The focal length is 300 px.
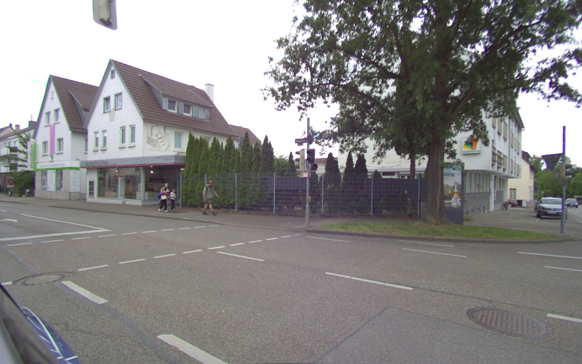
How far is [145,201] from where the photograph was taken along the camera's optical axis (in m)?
22.2

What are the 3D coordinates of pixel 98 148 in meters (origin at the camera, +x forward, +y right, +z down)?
(26.15, -16.22, -2.75)

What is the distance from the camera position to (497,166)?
23012mm

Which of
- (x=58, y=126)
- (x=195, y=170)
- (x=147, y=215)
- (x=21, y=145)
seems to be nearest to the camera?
(x=147, y=215)

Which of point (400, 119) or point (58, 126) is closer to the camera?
point (400, 119)

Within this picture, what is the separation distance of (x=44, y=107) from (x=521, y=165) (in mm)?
58903

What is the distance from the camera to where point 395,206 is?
15.6 m

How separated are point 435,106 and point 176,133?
20.5m

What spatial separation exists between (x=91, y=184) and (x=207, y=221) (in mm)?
19028

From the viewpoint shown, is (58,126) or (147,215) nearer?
(147,215)

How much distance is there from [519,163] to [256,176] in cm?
4082

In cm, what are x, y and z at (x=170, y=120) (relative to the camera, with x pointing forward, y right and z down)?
(2411, -924, -467)

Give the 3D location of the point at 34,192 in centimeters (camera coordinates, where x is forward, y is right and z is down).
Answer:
(3838, -3204, 147)

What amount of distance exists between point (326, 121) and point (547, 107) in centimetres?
855

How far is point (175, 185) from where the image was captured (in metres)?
24.9

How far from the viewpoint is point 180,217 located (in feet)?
49.9

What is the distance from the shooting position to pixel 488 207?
2908cm

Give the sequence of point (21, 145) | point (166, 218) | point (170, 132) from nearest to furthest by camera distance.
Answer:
point (166, 218) → point (170, 132) → point (21, 145)

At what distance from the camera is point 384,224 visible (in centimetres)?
1178

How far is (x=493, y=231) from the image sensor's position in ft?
34.5

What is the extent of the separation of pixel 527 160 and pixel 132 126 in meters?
57.1

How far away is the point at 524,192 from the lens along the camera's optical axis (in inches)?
1946

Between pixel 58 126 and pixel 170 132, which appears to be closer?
pixel 170 132
